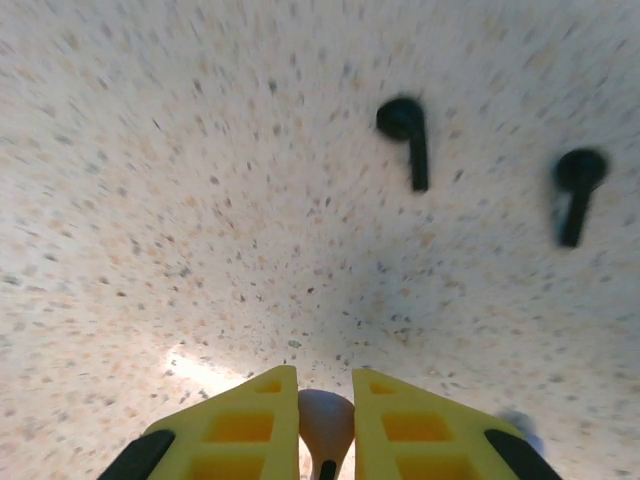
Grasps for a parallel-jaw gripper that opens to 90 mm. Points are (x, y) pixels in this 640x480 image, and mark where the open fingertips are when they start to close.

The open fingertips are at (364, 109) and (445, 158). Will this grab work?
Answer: No

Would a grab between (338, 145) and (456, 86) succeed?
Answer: Yes

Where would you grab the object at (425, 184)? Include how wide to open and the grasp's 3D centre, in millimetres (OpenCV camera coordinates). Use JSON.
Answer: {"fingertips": [[376, 164], [448, 119]], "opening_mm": 29, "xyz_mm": [31, -35, 134]}

